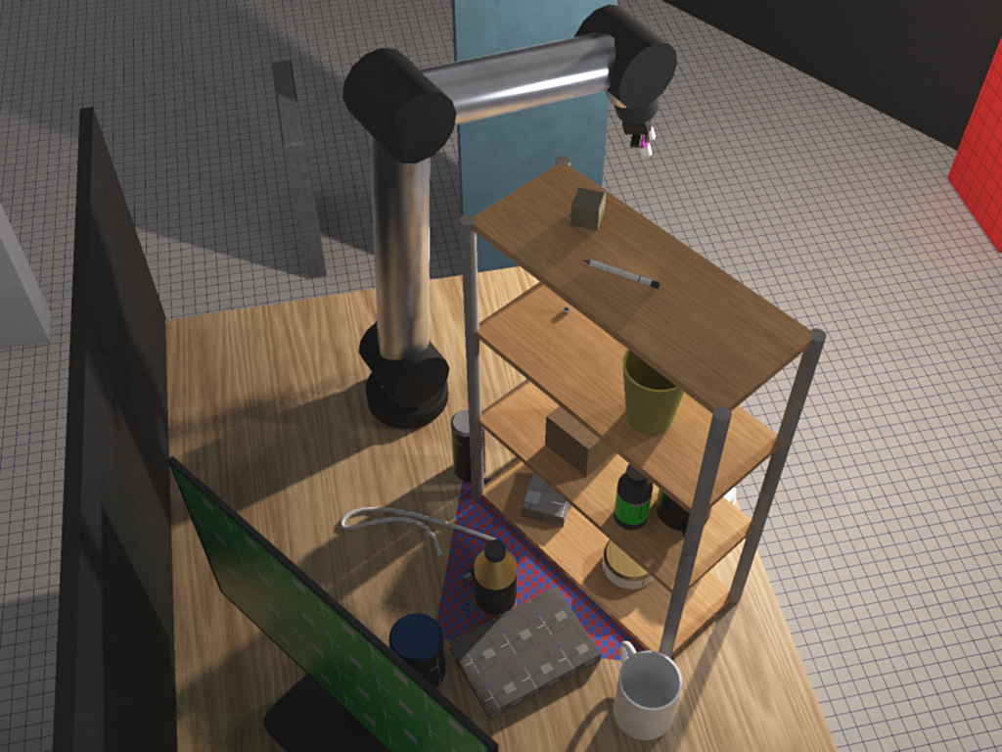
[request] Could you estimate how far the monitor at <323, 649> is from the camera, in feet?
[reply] approximately 4.6 feet
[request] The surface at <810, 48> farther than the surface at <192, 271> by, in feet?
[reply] approximately 1.7 feet
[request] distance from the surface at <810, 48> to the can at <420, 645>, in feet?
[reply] approximately 9.7 feet
